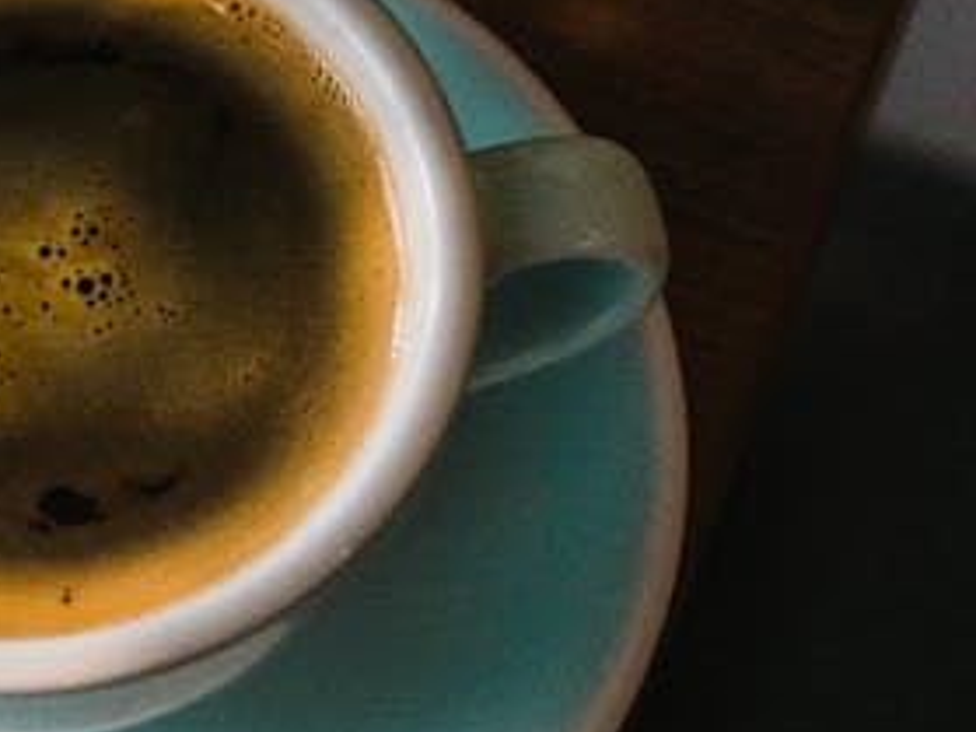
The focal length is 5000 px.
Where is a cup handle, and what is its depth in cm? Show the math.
Pixel: (561, 250)
Edges: (519, 376), (592, 141)
Apparent size = sqrt((592 - 519)^2 + (376 - 141)^2) = 246 px
Real size: about 2.6 cm
Distance = focal length * real size / apparent size = 5000 * 2.6 / 246 = 52.8 cm
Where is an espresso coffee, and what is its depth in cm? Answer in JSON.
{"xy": [22, 281], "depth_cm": 54.9}
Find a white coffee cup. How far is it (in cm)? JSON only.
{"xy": [449, 327], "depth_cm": 52.4}
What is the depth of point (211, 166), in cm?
55.7
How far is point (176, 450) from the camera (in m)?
0.537
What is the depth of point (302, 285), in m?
0.547
